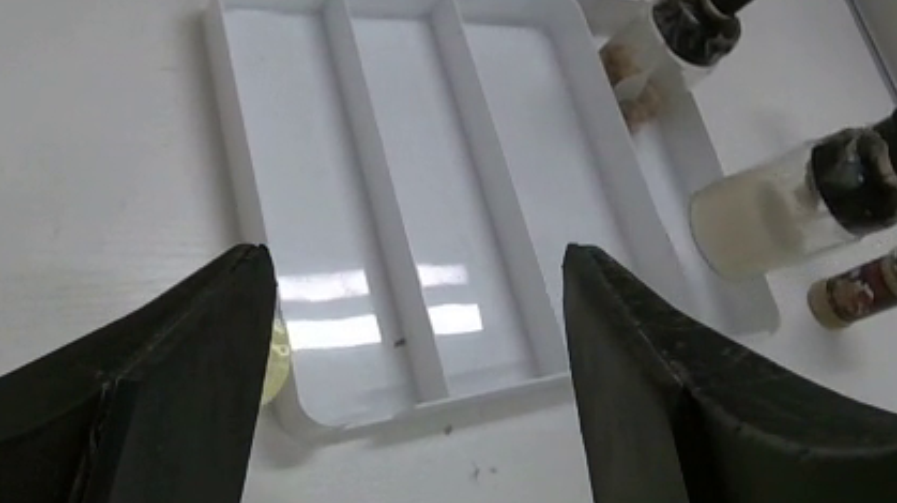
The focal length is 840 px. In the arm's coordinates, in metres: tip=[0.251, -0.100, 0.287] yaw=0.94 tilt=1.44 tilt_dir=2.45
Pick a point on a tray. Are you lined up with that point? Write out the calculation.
Tray: pixel (427, 135)
Where the gripper would land if lowered vertically: (154, 501)
Offset right in the image ≈ 0.128 m
Offset up in the image ≈ 0.227 m
Image right, in the arm's axes = (cos(yaw), sin(yaw)) = (cos(0.94), sin(0.94)) = (0.590, 0.808)
Image up, in the arm's axes = (-sin(yaw), cos(yaw)) = (-0.808, 0.590)
Move = offset right · image right + offset up · image up = 0.128 · (0.590, 0.808) + 0.227 · (-0.808, 0.590) = (-0.108, 0.237) m
Goal = tip + move = (0.251, -0.100) + (-0.108, 0.237) = (0.143, 0.137) m
Distance to move = √((-0.108)² + 0.237²) = 0.260 m
Lined up (within 0.02 m)? 0.260 ≥ 0.02, so no
